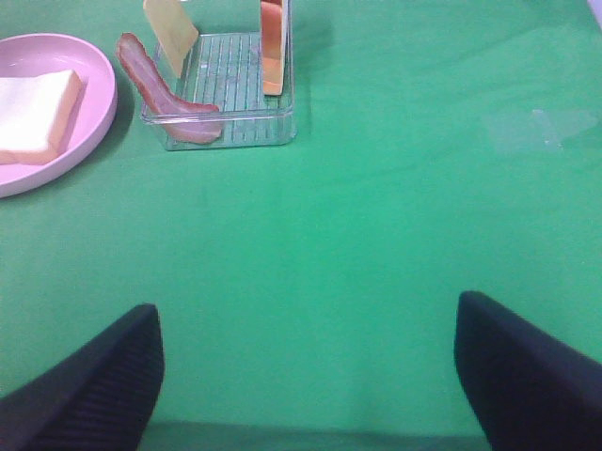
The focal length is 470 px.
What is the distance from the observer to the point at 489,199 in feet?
1.279

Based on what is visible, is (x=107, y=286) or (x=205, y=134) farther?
(x=205, y=134)

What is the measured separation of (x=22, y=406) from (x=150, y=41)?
0.516m

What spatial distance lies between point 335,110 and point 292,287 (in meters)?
0.190

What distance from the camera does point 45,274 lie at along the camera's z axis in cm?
37.0

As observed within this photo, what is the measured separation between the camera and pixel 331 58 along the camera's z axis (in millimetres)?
498

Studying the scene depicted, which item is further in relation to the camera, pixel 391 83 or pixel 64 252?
pixel 391 83

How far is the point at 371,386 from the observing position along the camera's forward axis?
313 millimetres

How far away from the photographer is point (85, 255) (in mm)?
379

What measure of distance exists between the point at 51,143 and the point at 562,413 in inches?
17.35

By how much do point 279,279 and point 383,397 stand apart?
110mm

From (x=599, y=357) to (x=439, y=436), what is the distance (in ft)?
0.402

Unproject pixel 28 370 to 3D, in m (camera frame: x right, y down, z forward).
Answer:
(-0.189, 0.113, 0.330)

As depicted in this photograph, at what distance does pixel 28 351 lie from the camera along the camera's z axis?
33.7 centimetres

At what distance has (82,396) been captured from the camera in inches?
3.15

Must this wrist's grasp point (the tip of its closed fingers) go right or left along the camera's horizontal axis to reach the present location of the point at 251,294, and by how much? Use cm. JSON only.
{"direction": "left", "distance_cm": 3.7}

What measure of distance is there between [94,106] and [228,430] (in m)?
0.330

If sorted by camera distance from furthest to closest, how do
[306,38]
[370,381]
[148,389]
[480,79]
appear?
1. [306,38]
2. [480,79]
3. [370,381]
4. [148,389]

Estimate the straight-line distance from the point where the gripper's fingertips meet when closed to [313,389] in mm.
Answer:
213

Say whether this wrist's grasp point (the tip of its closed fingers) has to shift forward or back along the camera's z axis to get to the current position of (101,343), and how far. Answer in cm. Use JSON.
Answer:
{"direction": "back", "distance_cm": 2.5}

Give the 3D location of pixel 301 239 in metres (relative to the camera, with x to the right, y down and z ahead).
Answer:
(0.001, 0.025, 0.377)

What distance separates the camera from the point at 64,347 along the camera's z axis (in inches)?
13.30

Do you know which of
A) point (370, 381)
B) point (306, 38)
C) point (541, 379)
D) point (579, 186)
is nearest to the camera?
point (541, 379)

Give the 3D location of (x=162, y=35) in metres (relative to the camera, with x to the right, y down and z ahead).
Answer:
(-0.133, -0.166, 0.454)

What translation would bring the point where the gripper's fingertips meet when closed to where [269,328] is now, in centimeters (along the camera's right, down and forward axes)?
(-2.2, 5.5, 21.7)

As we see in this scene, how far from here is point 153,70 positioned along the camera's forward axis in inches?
15.97

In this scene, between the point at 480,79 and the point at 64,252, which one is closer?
the point at 64,252
